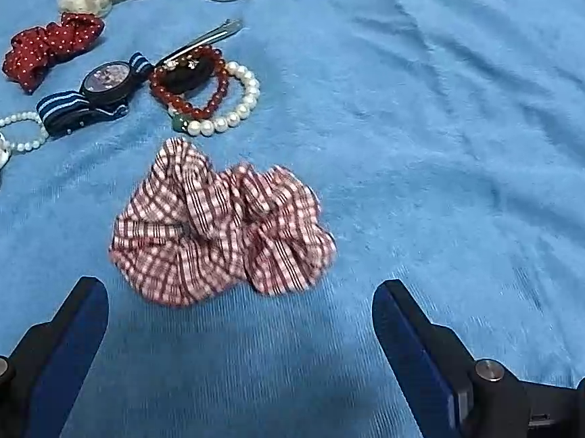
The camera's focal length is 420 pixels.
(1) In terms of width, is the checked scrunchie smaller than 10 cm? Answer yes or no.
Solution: Yes
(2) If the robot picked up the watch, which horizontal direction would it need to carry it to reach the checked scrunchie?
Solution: Right
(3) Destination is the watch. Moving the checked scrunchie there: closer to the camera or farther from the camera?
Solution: Farther
